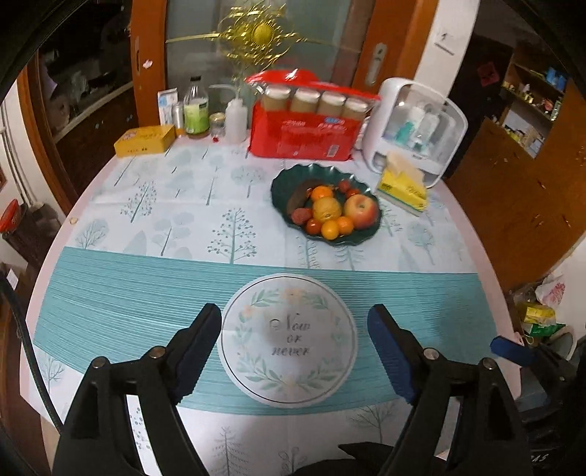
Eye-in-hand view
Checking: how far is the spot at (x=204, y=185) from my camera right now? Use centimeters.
46.4

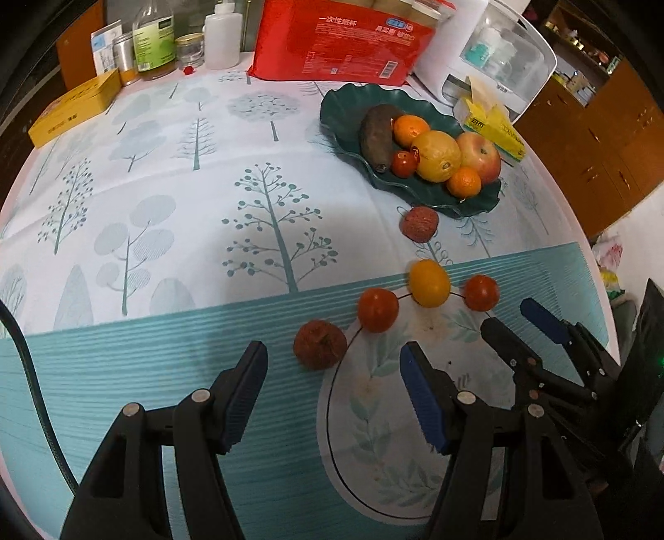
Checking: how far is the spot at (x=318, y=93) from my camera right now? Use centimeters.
29.0

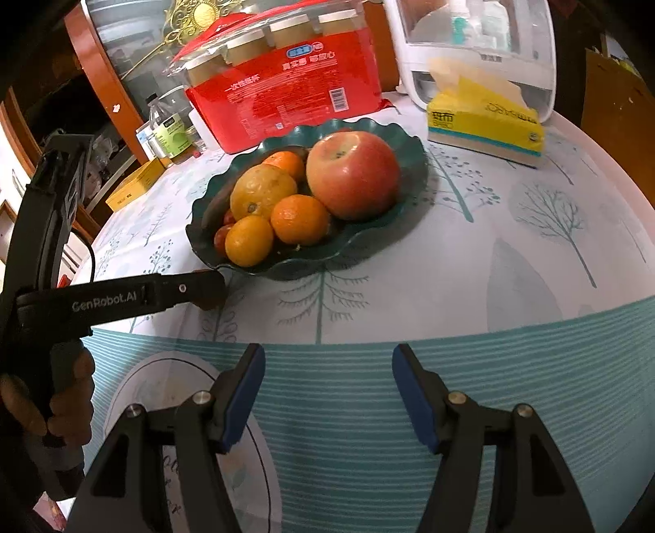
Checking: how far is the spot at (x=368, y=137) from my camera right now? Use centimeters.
14.9

